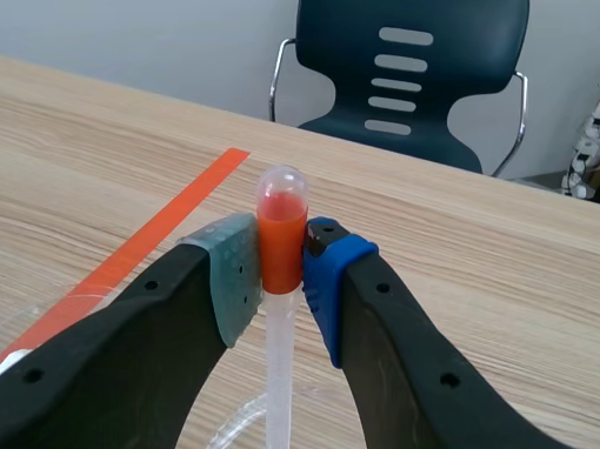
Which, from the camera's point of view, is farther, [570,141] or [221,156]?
[570,141]

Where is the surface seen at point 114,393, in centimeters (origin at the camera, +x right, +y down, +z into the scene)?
(-2.7, 2.5, 6.9)

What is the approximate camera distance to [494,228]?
344 mm

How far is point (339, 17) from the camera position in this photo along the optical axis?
2.979 feet

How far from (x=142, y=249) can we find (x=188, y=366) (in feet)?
0.748

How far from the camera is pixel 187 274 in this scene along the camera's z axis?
0.289ft

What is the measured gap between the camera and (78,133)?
1.348ft

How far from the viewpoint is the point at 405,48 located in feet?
3.063

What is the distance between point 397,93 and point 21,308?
907mm

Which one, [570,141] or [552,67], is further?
[570,141]

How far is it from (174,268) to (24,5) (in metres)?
1.053

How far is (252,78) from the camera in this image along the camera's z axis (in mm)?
1088

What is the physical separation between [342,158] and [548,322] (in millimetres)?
213

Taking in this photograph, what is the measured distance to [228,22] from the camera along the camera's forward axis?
997 mm

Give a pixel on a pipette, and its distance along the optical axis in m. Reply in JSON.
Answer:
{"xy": [280, 195], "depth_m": 0.109}

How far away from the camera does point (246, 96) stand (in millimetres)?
1115

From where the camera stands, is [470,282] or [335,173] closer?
[470,282]

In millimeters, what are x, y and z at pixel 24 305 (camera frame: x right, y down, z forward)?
(-153, 45, 262)
